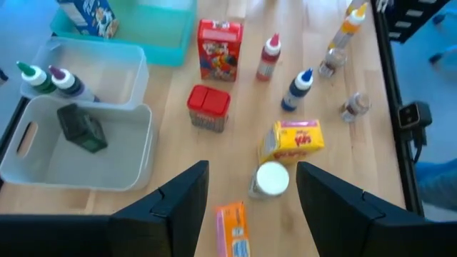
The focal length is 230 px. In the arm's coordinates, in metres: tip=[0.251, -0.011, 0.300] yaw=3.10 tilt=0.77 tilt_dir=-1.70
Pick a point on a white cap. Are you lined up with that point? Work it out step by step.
White cap: pixel (272, 175)
Spot straight below the gripper: (226, 209)
Error right in the image ≈ 0.063 m
Error up in the image ≈ 0.047 m
Image right, in the arm's axes = (cos(yaw), sin(yaw)) = (cos(3.10), sin(3.10)) = (-0.999, 0.042)
Image up, in the arm's axes = (-sin(yaw), cos(yaw)) = (-0.042, -0.999)
Move = error right × image right + error up × image up = 0.063 × (-0.999, 0.042) + 0.047 × (-0.042, -0.999) = (-0.065, -0.044) m
Goal = tip + move = (0.251, -0.011) + (-0.065, -0.044) = (0.186, -0.055) m
Distance to move = √((-0.065)² + (-0.044)²) = 0.078 m
Lined up (within 0.02 m)? 0.078 ≥ 0.02, so no
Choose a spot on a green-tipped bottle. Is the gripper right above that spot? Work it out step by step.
Green-tipped bottle: pixel (33, 75)
Spot straight below the gripper: (226, 209)
Error right in the image ≈ -0.305 m
Error up in the image ≈ 0.200 m
Image right, in the arm's axes = (cos(yaw), sin(yaw)) = (cos(3.10), sin(3.10)) = (-0.999, 0.042)
Image up, in the arm's axes = (-sin(yaw), cos(yaw)) = (-0.042, -0.999)
Move = error right × image right + error up × image up = -0.305 × (-0.999, 0.042) + 0.200 × (-0.042, -0.999) = (0.296, -0.213) m
Goal = tip + move = (0.251, -0.011) + (0.296, -0.213) = (0.547, -0.224) m
Distance to move = √(0.296² + (-0.213)²) = 0.365 m
Lined up (within 0.02 m)? 0.365 ≥ 0.02, so no
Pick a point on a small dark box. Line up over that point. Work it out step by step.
Small dark box: pixel (81, 128)
Spot straight below the gripper: (226, 209)
Error right in the image ≈ -0.221 m
Error up in the image ≈ 0.120 m
Image right, in the arm's axes = (cos(yaw), sin(yaw)) = (cos(3.10), sin(3.10)) = (-0.999, 0.042)
Image up, in the arm's axes = (-sin(yaw), cos(yaw)) = (-0.042, -0.999)
Move = error right × image right + error up × image up = -0.221 × (-0.999, 0.042) + 0.120 × (-0.042, -0.999) = (0.216, -0.129) m
Goal = tip + move = (0.251, -0.011) + (0.216, -0.129) = (0.467, -0.140) m
Distance to move = √(0.216² + (-0.129)²) = 0.252 m
Lined up already (within 0.02 m)? 0.252 ≥ 0.02, so no
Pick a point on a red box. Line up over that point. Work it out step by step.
Red box: pixel (219, 36)
Spot straight below the gripper: (226, 209)
Error right in the image ≈ -0.015 m
Error up in the image ≈ 0.268 m
Image right, in the arm's axes = (cos(yaw), sin(yaw)) = (cos(3.10), sin(3.10)) = (-0.999, 0.042)
Image up, in the arm's axes = (-sin(yaw), cos(yaw)) = (-0.042, -0.999)
Move = error right × image right + error up × image up = -0.015 × (-0.999, 0.042) + 0.268 × (-0.042, -0.999) = (0.004, -0.268) m
Goal = tip + move = (0.251, -0.011) + (0.004, -0.268) = (0.255, -0.279) m
Distance to move = √(0.004² + (-0.268)²) = 0.268 m
Lined up already (within 0.02 m)? 0.268 ≥ 0.02, so no
